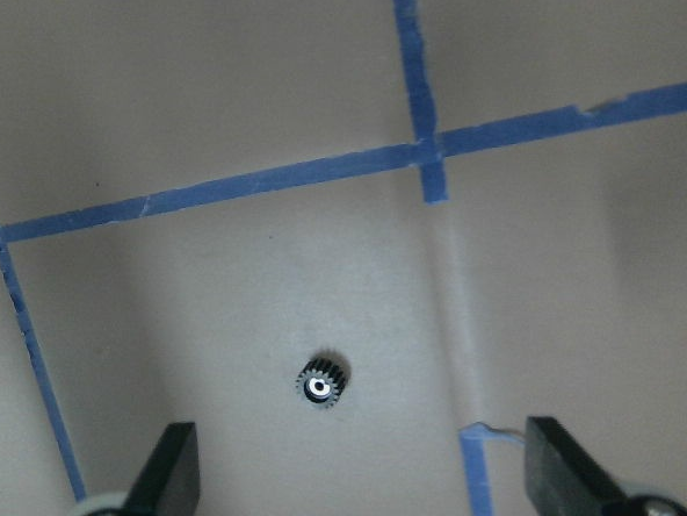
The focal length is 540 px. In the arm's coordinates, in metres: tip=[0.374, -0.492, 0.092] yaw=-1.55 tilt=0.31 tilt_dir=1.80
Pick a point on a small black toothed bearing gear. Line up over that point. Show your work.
Small black toothed bearing gear: at (322, 381)
Spot straight below the gripper: (402, 333)
Error right in the picture ≈ -0.038 m
Error up in the picture ≈ -0.026 m
Picture right, in the arm's axes = (cos(yaw), sin(yaw)) = (cos(-1.55), sin(-1.55)) = (0.021, -1.000)
Picture up, in the arm's axes = (-sin(yaw), cos(yaw)) = (1.000, 0.021)
Move = error right · picture right + error up · picture up = -0.038 · (0.021, -1.000) + (-0.026) · (1.000, 0.021) = (-0.027, 0.037) m
Goal = tip + move = (0.374, -0.492) + (-0.027, 0.037) = (0.347, -0.455) m
Length of the move = √((-0.027)² + 0.037²) = 0.046 m
Lined up before the move (within 0.02 m)? 0.046 ≥ 0.02, so no
